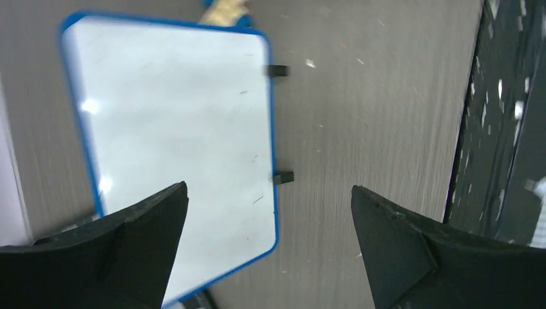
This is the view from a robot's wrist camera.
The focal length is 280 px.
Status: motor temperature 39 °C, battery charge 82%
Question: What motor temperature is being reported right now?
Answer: The reported motor temperature is 39 °C.

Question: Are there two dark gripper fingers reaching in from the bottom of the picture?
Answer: Yes, there are two dark gripper fingers at the bottom.

Question: how far apart the whiteboard at pixel (x=174, y=129) and point (x=227, y=248)
Measure in centimeters. Just the number.
Answer: 16.6

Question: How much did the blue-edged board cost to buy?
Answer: I can't tell what it cost from a photo.

Question: please estimate depth for the whiteboard at pixel (x=174, y=129)
Measure in centimeters. Just the number.
Answer: 28.5

Question: Camera-to-point (x=258, y=71) range in centimeters? Just the number.
Answer: 34.1

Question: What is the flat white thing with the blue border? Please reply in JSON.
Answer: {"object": "whiteboard"}

